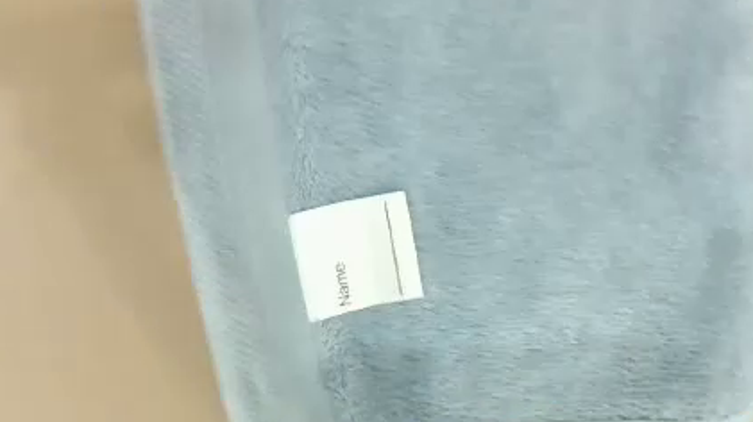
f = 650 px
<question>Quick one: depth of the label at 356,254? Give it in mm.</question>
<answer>188</answer>
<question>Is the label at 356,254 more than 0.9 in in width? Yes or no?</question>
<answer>yes</answer>
